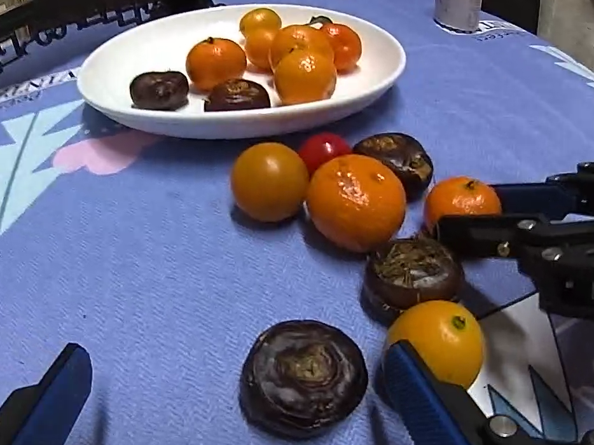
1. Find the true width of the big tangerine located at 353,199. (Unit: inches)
1.7in
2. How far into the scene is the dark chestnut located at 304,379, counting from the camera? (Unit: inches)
4.5in
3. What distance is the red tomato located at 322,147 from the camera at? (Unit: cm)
19.0cm
